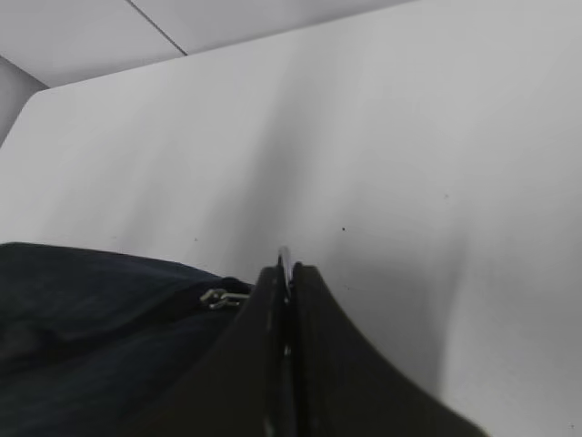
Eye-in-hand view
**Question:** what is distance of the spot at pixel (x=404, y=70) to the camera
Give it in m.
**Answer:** 0.304

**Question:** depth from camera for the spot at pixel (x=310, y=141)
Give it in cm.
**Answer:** 32.6

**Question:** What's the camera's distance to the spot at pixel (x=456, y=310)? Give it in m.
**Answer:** 0.216

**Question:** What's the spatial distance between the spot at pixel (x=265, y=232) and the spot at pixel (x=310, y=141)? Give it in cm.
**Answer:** 7.4

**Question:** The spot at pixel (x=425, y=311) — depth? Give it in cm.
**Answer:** 22.5

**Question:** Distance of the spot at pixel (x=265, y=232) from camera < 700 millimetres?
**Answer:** Yes

